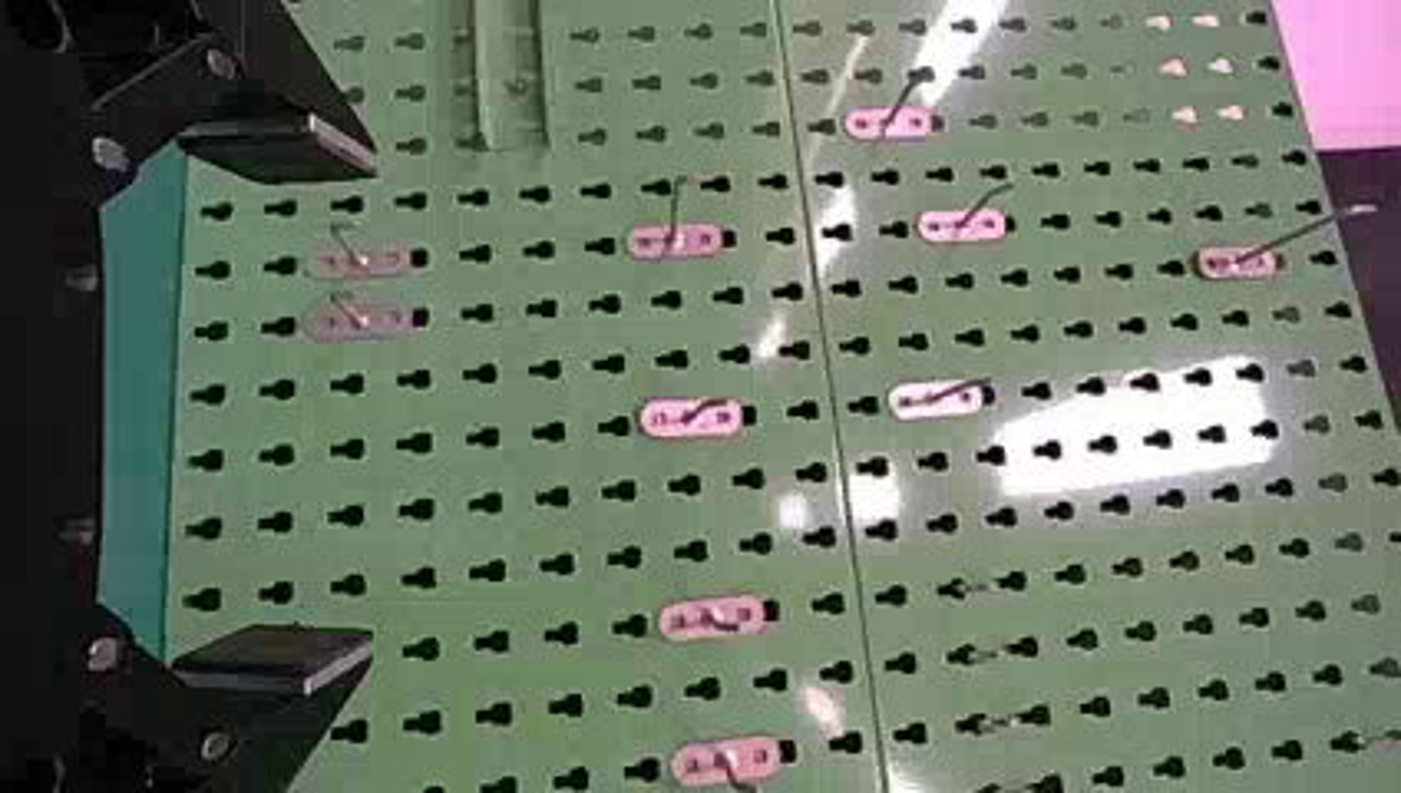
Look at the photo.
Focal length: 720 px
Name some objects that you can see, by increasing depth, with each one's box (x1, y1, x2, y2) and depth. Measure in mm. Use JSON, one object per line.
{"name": "pink pegboard hook", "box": [658, 595, 767, 641], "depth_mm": 554}
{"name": "pink pegboard hook", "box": [304, 294, 416, 344], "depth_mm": 578}
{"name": "pink pegboard hook", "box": [638, 400, 743, 439], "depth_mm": 578}
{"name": "pink pegboard hook", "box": [307, 231, 413, 281], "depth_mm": 588}
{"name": "pink pegboard hook", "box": [889, 380, 988, 420], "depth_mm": 610}
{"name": "pink pegboard hook", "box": [631, 225, 724, 261], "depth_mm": 612}
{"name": "pink pegboard hook", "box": [919, 208, 1008, 245], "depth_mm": 636}
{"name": "pink pegboard hook", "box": [1196, 248, 1285, 281], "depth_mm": 656}
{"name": "pink pegboard hook", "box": [846, 106, 938, 142], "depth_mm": 660}

